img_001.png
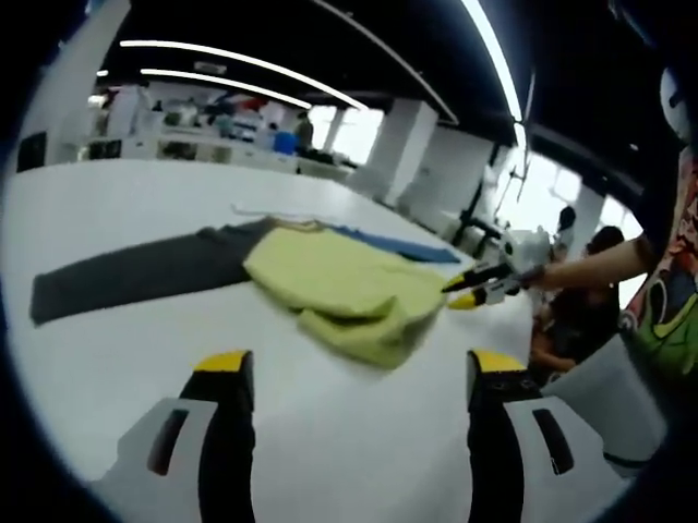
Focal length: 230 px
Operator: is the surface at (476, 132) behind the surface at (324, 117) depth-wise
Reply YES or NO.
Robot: NO
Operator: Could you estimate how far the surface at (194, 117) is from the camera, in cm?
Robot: 376 centimetres
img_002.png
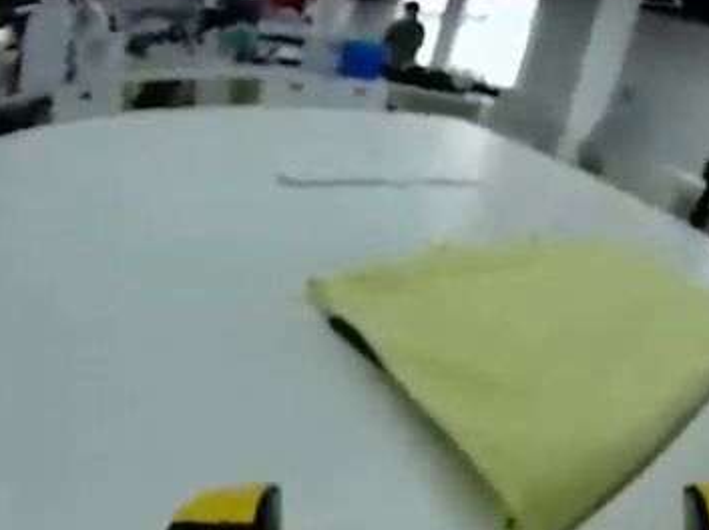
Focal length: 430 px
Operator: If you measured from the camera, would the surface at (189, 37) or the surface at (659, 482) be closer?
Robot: the surface at (659, 482)
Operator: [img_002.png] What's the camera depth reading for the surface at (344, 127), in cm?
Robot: 81 centimetres
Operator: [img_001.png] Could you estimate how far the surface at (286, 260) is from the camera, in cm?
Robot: 32 centimetres
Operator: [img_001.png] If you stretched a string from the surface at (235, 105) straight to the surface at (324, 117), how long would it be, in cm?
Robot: 253 centimetres
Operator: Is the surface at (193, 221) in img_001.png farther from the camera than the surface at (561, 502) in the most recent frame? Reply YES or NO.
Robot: YES
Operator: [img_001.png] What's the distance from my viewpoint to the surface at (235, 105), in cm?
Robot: 445 centimetres
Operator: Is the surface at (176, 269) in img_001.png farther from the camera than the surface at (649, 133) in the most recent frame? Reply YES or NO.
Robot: NO
